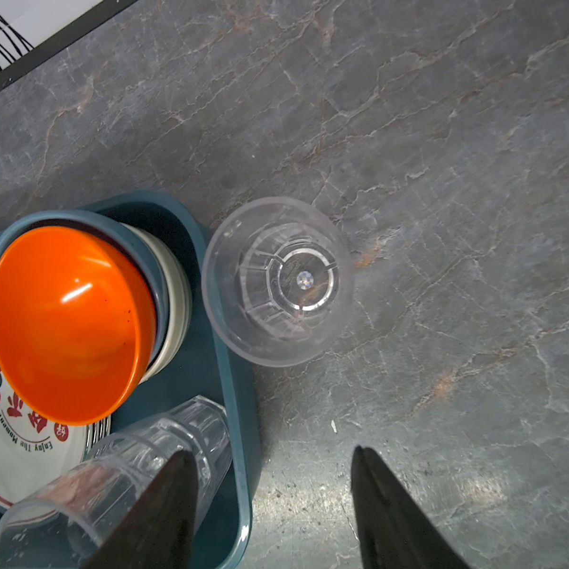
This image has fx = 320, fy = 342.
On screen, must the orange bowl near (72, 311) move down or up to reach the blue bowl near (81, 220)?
Up.

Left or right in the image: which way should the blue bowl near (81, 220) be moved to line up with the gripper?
Right.

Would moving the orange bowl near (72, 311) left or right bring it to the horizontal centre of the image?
Right.

